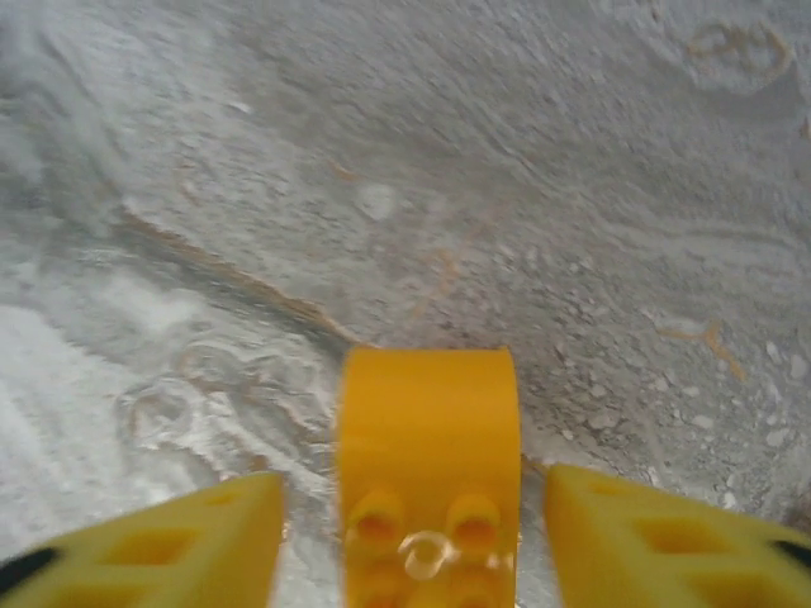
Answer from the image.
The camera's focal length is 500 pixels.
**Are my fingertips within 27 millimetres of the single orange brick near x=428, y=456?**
yes

